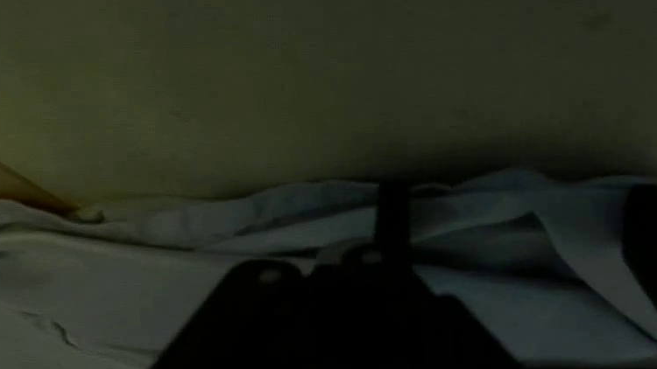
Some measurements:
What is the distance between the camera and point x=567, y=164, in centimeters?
approx. 15.6 cm
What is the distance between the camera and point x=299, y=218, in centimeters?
approx. 17.4 cm
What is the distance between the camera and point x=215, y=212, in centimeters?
approx. 18.1 cm
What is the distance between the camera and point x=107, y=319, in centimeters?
approx. 22.5 cm
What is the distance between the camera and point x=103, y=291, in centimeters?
approx. 21.6 cm
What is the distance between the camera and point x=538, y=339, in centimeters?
approx. 18.9 cm
